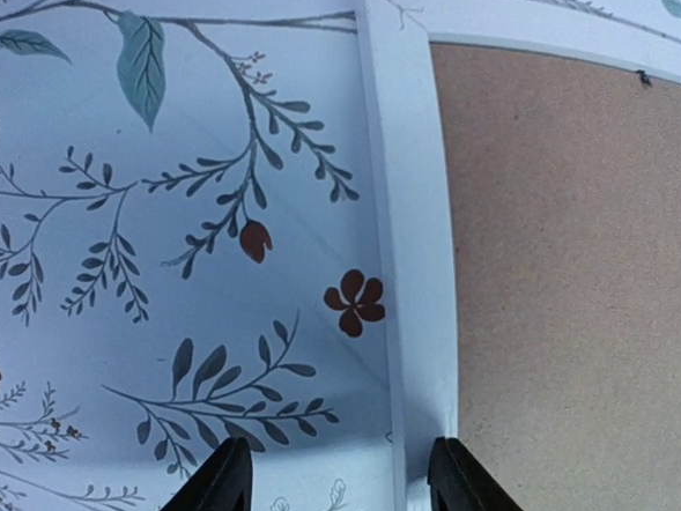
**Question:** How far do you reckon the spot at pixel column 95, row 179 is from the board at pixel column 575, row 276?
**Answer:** 0.142 meters

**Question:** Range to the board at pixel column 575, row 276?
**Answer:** 0.104 meters

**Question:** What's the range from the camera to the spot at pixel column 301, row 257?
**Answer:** 0.102 meters

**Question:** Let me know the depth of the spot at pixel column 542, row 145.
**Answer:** 0.100 meters

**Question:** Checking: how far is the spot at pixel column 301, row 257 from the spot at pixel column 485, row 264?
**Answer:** 0.049 meters

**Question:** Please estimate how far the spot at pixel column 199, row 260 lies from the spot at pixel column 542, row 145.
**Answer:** 0.101 meters

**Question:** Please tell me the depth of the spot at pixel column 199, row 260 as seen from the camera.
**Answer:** 0.099 meters

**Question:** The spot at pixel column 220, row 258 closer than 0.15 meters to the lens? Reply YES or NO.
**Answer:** YES

